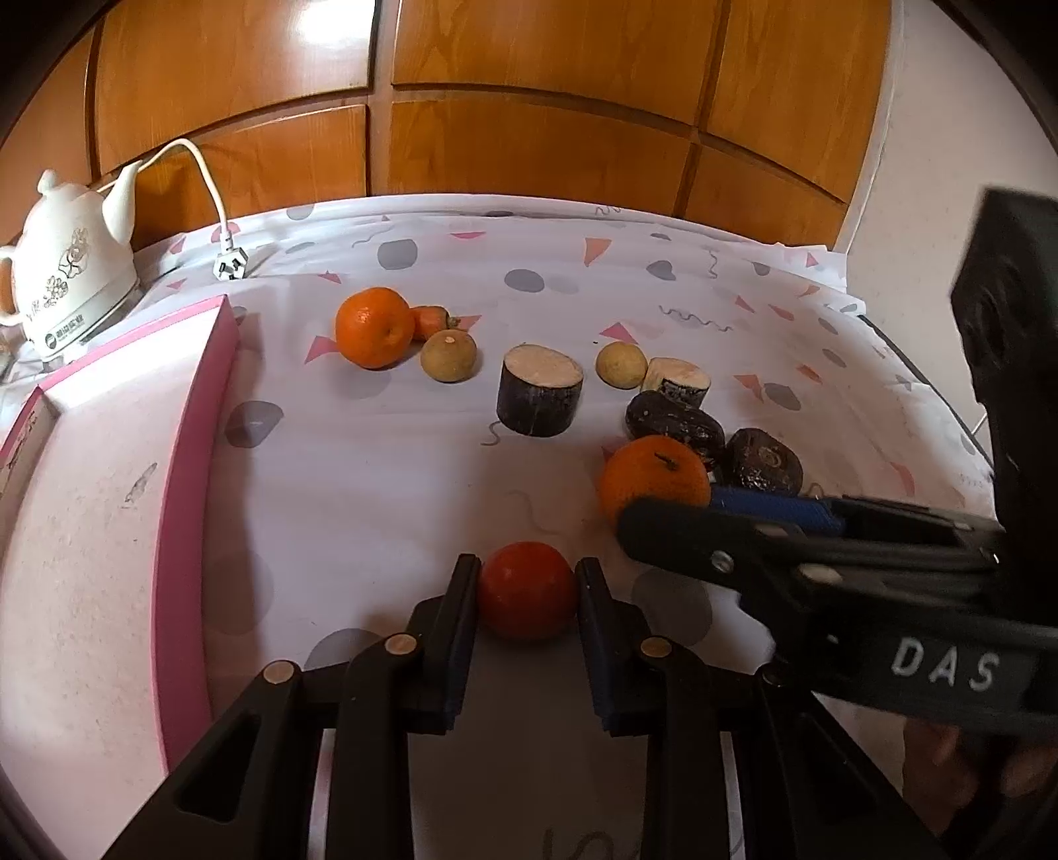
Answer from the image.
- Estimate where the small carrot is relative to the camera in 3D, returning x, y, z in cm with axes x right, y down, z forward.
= (-4.9, -7.5, 20.3)
